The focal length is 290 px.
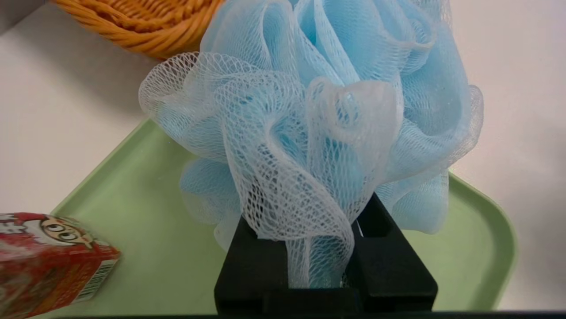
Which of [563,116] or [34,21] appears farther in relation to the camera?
[34,21]

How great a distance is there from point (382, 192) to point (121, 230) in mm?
181

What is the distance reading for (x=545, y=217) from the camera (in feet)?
0.682

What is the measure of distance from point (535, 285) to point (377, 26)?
0.216 meters

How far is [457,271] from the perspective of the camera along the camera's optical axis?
0.638 ft

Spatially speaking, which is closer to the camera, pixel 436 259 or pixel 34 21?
pixel 436 259

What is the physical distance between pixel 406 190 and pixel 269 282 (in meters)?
0.071

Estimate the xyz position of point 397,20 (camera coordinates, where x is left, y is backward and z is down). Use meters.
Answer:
(-0.040, -0.098, -0.049)

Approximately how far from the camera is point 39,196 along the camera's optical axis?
0.687 feet

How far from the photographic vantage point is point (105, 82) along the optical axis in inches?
9.44

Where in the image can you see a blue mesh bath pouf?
(310,110)

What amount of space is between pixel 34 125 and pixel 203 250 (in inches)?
6.85

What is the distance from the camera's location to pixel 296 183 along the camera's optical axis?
0.076m

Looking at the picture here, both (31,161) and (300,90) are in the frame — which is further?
(31,161)

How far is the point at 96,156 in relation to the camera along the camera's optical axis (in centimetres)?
21.9

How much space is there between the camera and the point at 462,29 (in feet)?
0.858

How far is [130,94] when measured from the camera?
9.31 inches

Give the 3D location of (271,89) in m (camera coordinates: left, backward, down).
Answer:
(0.003, -0.081, -0.020)
